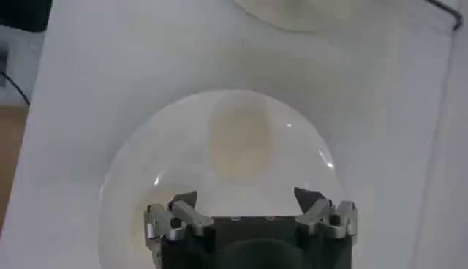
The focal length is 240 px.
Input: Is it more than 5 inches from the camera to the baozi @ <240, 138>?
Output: Yep.
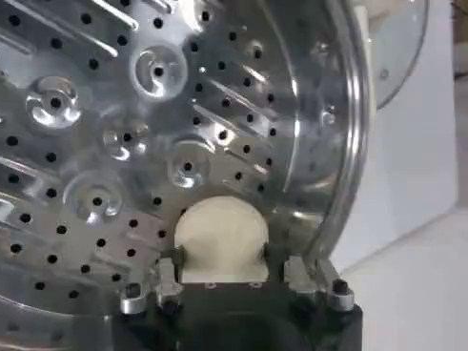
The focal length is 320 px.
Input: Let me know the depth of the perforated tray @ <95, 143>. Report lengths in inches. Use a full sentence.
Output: Seen from the camera, the perforated tray @ <95, 143> lies at a depth of 8.6 inches.
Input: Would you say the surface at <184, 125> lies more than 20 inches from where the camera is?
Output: Nope.
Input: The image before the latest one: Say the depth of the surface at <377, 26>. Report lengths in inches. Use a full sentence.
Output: Looking through the camera, the surface at <377, 26> is about 14.5 inches away.
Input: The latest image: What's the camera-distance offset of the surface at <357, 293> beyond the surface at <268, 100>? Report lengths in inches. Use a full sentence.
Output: Depth-wise, the surface at <357, 293> exceeds the surface at <268, 100> by 9.6 inches.
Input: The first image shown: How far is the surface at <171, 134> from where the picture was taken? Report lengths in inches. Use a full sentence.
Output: The scene depth at the surface at <171, 134> is 11.1 inches.
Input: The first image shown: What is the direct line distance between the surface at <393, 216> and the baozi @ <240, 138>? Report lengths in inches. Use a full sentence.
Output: The Euclidean distance from the surface at <393, 216> to the baozi @ <240, 138> measures 11.5 inches.
